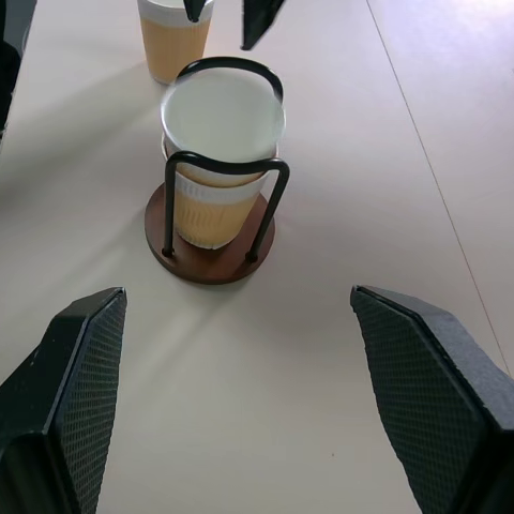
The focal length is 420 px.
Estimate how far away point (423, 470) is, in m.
0.072
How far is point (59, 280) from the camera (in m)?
0.316
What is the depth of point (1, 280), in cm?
31.1
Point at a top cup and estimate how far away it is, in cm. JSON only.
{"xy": [172, 40], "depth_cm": 37.2}
